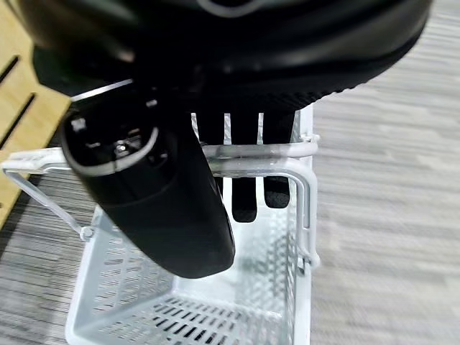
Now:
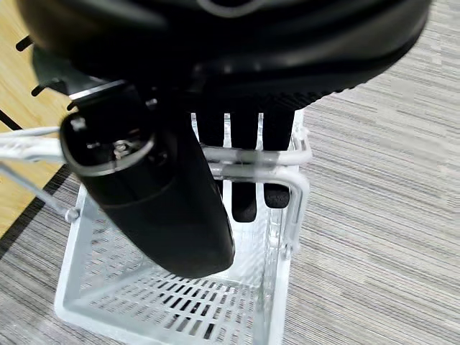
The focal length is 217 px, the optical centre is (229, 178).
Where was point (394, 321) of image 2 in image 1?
[376, 280]
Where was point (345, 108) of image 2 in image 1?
hidden
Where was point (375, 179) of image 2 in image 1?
[331, 154]
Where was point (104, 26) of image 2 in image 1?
on the gripper
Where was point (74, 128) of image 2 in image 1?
on the gripper
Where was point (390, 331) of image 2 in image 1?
[374, 291]
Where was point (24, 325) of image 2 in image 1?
out of view
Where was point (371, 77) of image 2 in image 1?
on the gripper
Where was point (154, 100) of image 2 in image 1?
on the gripper
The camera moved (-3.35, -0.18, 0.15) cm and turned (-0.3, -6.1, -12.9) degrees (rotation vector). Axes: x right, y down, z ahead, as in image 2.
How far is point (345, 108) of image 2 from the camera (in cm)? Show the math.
In image 1: hidden, so can't triangulate
Depth by eye ≈ 85.1 cm
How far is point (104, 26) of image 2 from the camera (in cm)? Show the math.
In image 1: it moves with the camera, so can't triangulate
Depth by eye ≈ 4.5 cm
